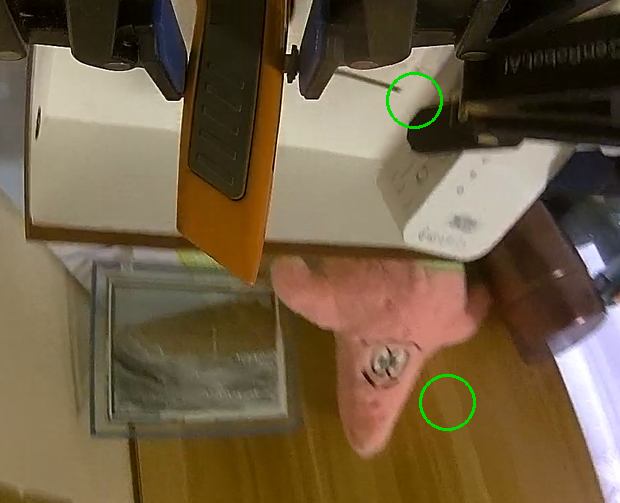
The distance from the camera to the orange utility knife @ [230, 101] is 12.8cm.
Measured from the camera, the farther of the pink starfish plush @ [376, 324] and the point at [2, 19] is the pink starfish plush @ [376, 324].
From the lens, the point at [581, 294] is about 47.5cm away.
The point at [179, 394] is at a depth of 47.9cm.
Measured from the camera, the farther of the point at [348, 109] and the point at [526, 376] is the point at [526, 376].
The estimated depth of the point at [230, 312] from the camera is 53.6cm.
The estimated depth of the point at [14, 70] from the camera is 29.6cm.
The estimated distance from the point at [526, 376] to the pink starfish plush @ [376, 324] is 21.2cm.
